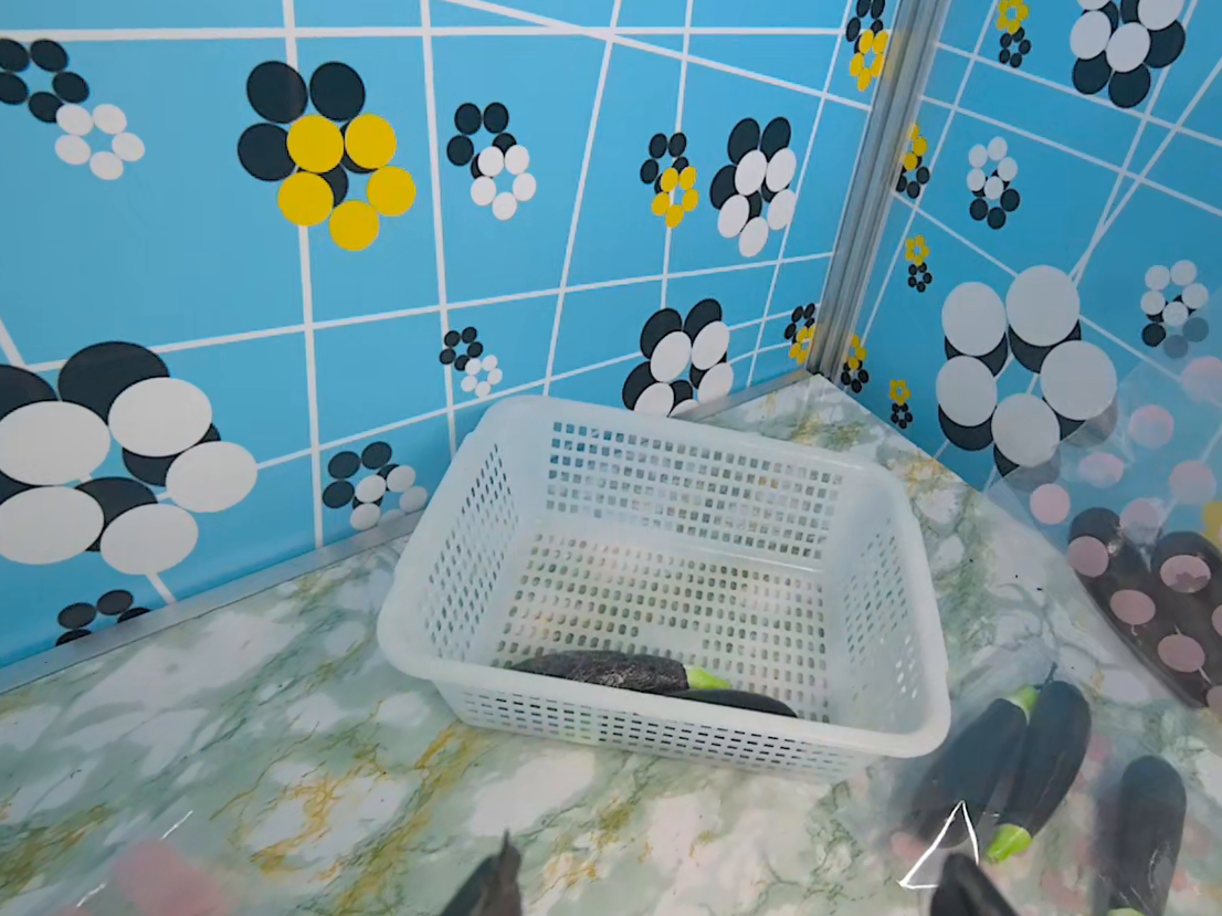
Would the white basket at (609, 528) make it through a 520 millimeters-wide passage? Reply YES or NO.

YES

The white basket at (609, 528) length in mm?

361 millimeters

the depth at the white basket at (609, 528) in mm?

661 millimeters

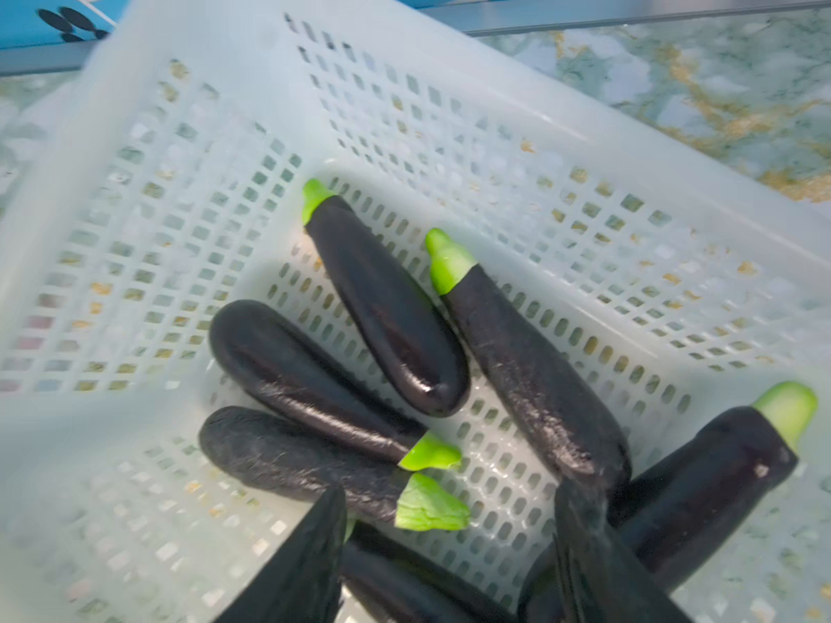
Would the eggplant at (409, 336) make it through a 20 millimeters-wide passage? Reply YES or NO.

NO

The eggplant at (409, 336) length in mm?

146 millimeters

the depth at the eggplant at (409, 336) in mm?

179 millimeters

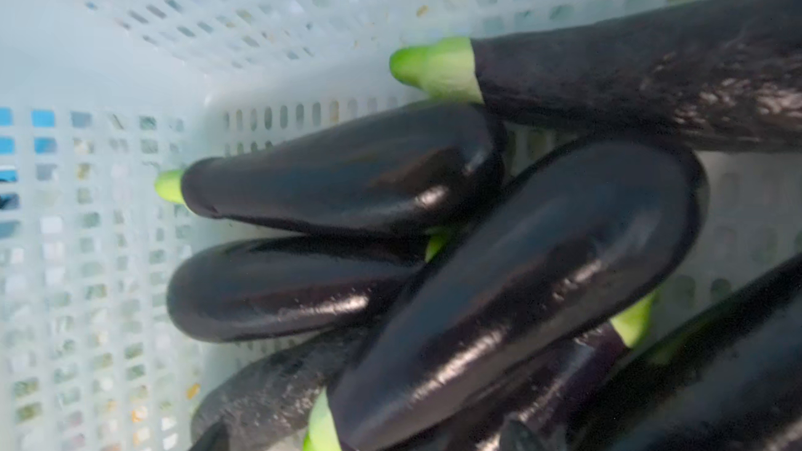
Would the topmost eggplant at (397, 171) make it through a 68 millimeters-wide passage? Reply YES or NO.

YES

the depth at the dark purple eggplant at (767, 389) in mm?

100 millimeters

